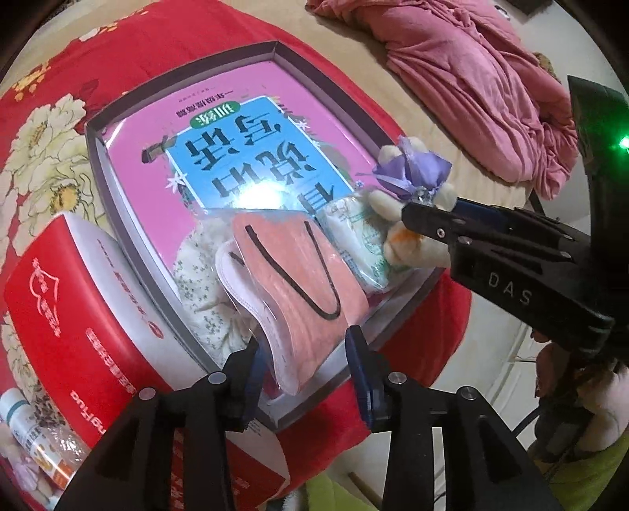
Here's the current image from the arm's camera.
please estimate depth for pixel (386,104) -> Roughly 10.2 in from the viewpoint.
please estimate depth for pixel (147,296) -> Roughly 4.9 in from the viewpoint.
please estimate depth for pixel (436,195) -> Roughly 6.0 in from the viewpoint.
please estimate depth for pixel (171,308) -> Roughly 5.5 in from the viewpoint.
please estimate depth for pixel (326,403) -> Roughly 6.7 in from the viewpoint.
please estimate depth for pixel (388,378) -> Roughly 3.1 in from the viewpoint.
